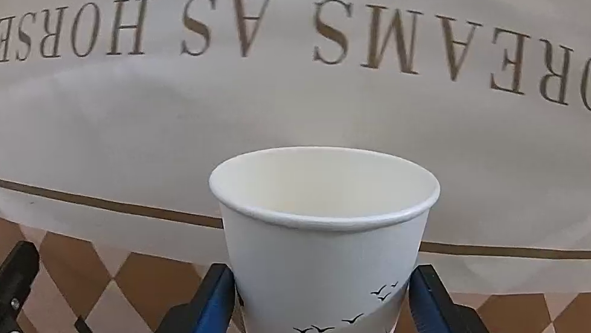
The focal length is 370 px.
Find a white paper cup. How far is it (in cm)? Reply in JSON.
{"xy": [325, 228], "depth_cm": 8.3}
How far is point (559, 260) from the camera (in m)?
0.163
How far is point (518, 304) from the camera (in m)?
0.168
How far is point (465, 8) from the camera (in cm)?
14.5
